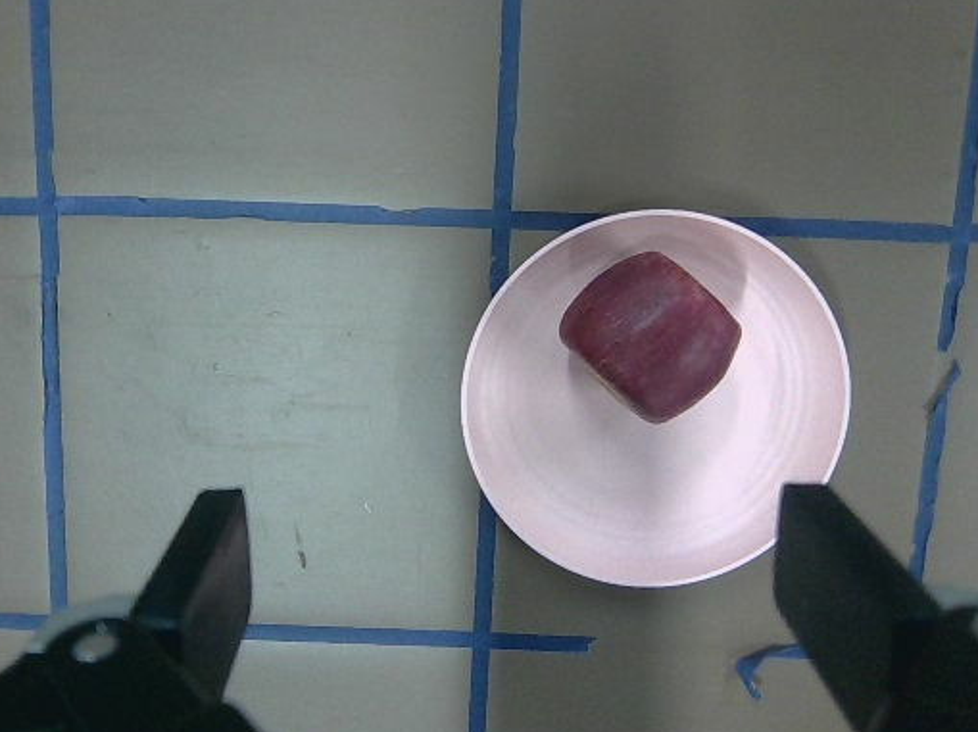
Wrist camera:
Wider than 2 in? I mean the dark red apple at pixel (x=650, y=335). yes
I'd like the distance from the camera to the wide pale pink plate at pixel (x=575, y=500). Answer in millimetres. approximately 490 mm
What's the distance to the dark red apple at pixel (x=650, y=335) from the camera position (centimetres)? approximately 40.6 cm
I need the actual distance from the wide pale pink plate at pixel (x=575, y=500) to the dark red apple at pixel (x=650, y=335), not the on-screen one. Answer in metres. approximately 0.128 m
